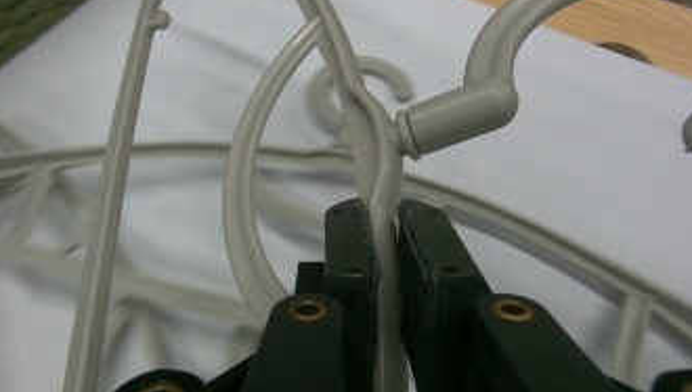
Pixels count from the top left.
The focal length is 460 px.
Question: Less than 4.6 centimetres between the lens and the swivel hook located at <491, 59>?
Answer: No.

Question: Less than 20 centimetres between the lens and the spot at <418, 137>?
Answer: Yes.

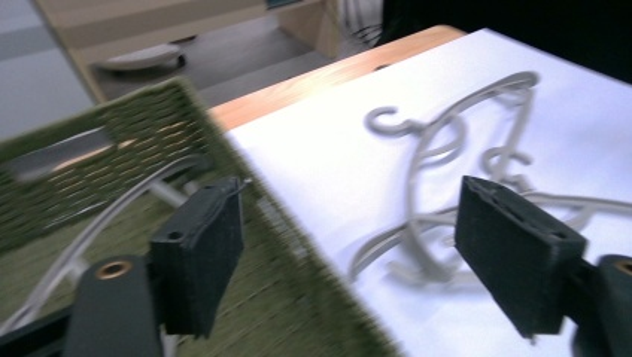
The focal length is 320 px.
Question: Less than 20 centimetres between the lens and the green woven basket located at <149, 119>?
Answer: No.

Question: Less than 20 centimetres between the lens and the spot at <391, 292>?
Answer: No.

